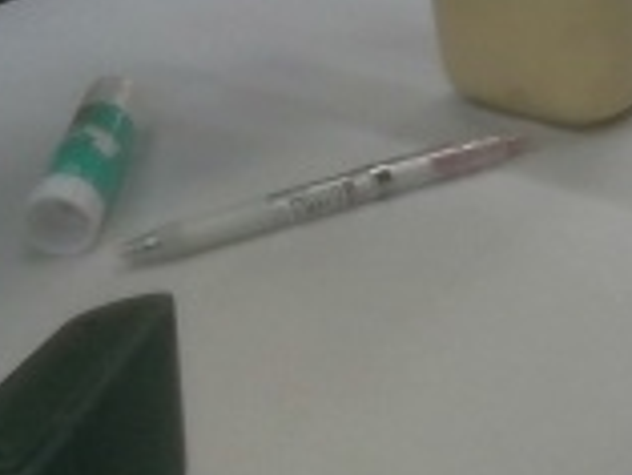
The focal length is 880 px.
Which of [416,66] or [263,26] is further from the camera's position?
[263,26]

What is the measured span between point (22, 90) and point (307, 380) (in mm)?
280

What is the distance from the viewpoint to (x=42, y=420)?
0.245ft

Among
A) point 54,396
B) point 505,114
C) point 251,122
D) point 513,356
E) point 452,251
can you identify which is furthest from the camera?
point 251,122

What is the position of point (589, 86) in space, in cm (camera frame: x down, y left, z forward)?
(-5.3, -9.7, 30.3)

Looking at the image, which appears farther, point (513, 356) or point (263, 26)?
point (263, 26)

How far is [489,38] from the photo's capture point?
0.321 m

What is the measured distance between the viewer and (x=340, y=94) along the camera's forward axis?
38.5cm

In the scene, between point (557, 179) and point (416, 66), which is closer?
point (557, 179)

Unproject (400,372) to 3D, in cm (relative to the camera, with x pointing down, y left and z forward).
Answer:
(3.6, -2.3, 23.4)

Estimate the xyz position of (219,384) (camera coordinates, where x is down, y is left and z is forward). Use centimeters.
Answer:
(4.1, 2.6, 24.5)

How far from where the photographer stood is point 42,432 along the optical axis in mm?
73

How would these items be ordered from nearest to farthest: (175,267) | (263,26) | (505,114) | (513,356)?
(513,356), (175,267), (505,114), (263,26)

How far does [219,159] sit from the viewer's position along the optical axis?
0.357 meters

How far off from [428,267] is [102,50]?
28.1 centimetres

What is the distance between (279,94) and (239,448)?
20.9 centimetres

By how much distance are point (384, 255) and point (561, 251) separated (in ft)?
0.183

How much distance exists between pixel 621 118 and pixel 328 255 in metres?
0.127

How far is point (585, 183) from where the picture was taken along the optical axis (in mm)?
291

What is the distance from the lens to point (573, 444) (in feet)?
0.661

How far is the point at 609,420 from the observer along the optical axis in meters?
0.204

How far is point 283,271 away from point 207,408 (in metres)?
0.061

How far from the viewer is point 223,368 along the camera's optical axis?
0.251 metres
